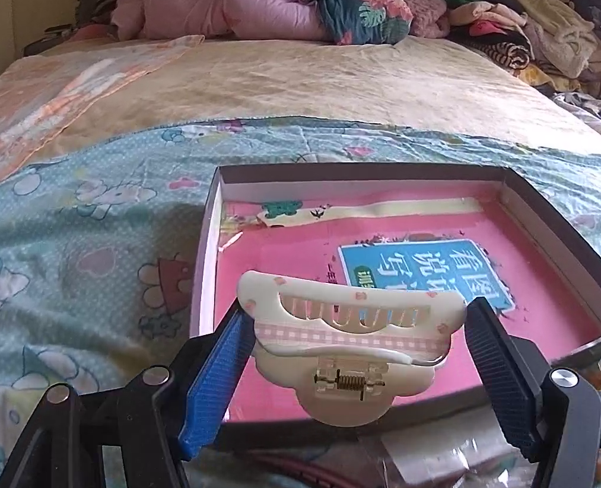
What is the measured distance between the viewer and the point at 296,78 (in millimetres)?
674

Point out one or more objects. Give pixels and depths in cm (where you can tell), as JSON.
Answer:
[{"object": "spring", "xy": [350, 380], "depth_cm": 9.9}, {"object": "bed cover", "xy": [33, 287]}, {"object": "shallow box", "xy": [556, 221], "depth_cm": 27.9}]

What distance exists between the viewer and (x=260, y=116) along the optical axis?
49.0cm

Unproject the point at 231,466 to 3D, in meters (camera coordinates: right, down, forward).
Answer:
(-0.038, 0.110, 0.155)

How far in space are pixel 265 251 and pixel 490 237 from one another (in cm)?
20.4

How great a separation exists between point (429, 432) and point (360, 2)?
4.000 ft

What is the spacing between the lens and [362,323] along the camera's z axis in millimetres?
109

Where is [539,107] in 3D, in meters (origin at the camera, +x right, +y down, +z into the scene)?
(0.570, -0.328, 0.700)

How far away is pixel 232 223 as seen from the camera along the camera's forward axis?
0.311 metres

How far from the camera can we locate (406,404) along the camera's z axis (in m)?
0.153

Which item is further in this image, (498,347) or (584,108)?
(584,108)

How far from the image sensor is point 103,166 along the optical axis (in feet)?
1.253

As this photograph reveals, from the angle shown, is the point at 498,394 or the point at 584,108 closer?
the point at 498,394

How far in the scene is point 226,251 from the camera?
0.934ft

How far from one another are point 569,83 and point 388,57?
1.135 metres

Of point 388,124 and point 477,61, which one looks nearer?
point 388,124

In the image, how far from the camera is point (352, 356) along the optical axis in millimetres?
97

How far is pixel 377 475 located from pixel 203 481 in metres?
0.084
